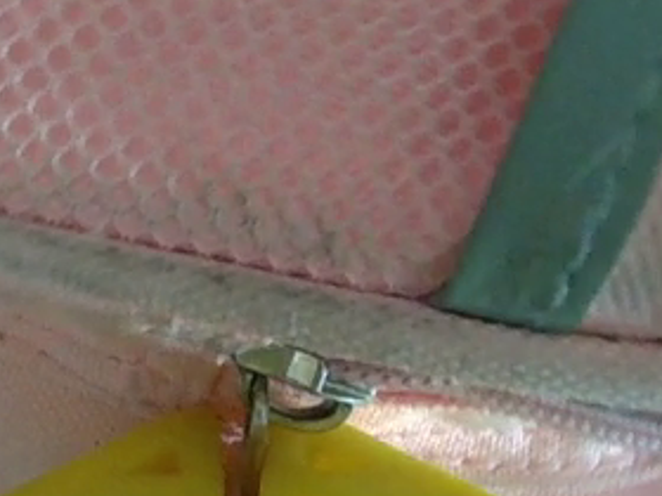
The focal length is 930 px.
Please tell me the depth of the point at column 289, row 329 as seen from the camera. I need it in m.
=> Looks like 0.076 m.
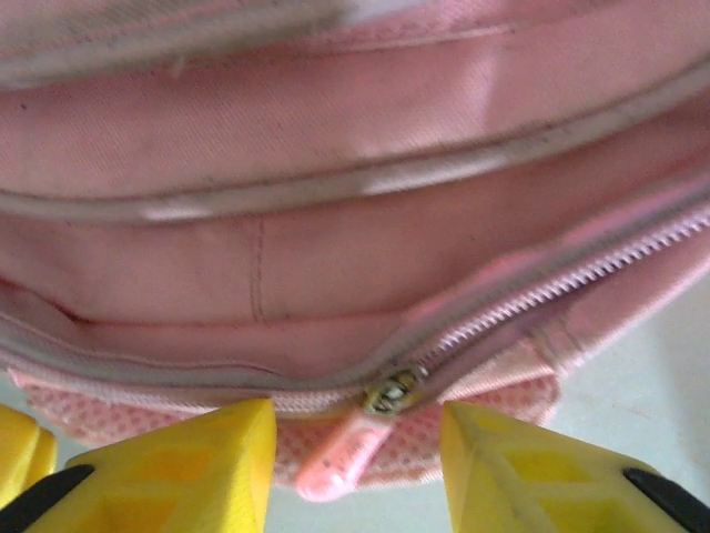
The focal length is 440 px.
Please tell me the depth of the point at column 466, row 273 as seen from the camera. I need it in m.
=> Looks like 0.098 m.
